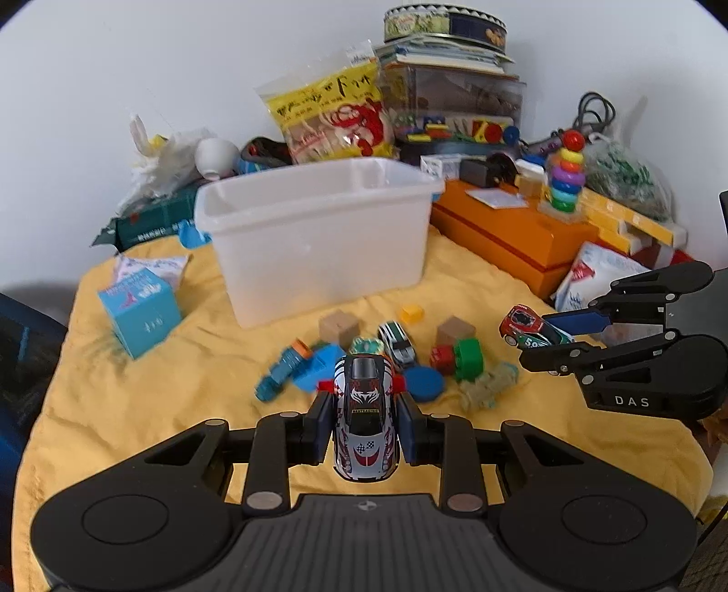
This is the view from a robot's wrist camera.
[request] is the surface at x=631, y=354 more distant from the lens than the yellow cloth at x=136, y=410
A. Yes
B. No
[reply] B
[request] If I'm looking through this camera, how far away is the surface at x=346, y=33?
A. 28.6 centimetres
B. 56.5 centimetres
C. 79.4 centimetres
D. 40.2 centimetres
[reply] B
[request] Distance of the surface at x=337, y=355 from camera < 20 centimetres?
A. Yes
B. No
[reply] B
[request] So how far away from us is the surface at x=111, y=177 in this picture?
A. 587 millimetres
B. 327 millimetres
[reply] A
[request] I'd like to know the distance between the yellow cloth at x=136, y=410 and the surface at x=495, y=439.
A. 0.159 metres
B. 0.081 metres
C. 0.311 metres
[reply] C
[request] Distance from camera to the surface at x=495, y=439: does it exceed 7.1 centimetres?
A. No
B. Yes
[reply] B
